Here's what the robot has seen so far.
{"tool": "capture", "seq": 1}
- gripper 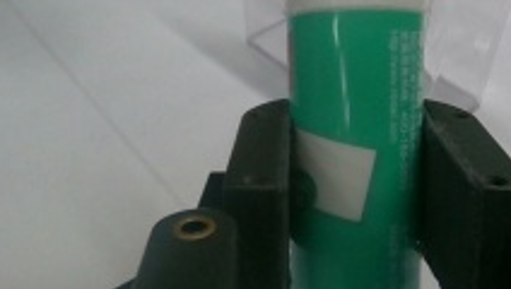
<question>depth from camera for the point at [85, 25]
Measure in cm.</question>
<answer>The camera sees the point at [85, 25] at a depth of 33 centimetres.</answer>
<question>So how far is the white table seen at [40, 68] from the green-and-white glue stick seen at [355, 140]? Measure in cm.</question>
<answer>Measured in 3D, the distance from the white table seen at [40, 68] to the green-and-white glue stick seen at [355, 140] is 26 centimetres.</answer>
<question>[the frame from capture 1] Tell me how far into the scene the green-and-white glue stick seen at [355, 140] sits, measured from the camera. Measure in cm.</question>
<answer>From the lens, the green-and-white glue stick seen at [355, 140] is about 9 centimetres away.</answer>
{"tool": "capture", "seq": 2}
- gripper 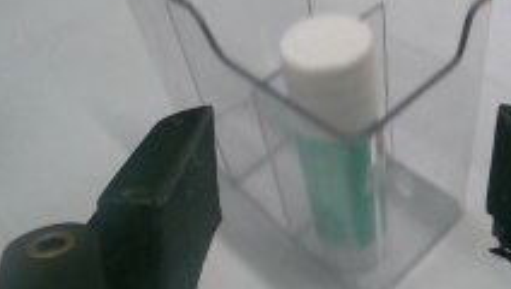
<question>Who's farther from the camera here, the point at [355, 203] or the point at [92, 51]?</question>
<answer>Of the point at [355, 203] and the point at [92, 51], the more remote from the camera is the point at [92, 51].</answer>
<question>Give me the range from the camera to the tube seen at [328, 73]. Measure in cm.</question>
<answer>In camera coordinates, the tube seen at [328, 73] has a depth of 14 centimetres.</answer>
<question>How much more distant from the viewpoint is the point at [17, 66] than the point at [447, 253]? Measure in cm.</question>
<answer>The point at [17, 66] is farther from the camera than the point at [447, 253] by 16 centimetres.</answer>
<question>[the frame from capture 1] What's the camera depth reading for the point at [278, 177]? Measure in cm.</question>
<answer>Measured from the camera, the point at [278, 177] is 8 centimetres away.</answer>
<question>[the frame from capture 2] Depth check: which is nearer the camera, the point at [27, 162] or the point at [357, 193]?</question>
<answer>Of the point at [27, 162] and the point at [357, 193], nearest the camera position is the point at [357, 193].</answer>
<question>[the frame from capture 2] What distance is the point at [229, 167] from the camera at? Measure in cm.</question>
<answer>As far as I can tell, the point at [229, 167] is 23 centimetres from the camera.</answer>
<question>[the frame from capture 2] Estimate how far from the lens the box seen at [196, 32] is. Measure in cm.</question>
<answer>From the lens, the box seen at [196, 32] is about 17 centimetres away.</answer>
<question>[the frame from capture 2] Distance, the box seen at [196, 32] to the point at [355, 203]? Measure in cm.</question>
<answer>The actual distance between the box seen at [196, 32] and the point at [355, 203] is close to 7 centimetres.</answer>
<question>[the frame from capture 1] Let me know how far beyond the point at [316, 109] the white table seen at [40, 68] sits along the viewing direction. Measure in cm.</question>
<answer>The depth gap between the point at [316, 109] and the farther white table seen at [40, 68] is 21 centimetres.</answer>
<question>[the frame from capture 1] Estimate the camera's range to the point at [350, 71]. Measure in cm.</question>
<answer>The range from the camera to the point at [350, 71] is 9 centimetres.</answer>
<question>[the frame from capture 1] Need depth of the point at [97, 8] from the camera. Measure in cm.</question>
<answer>Looking through the camera, the point at [97, 8] is about 34 centimetres away.</answer>
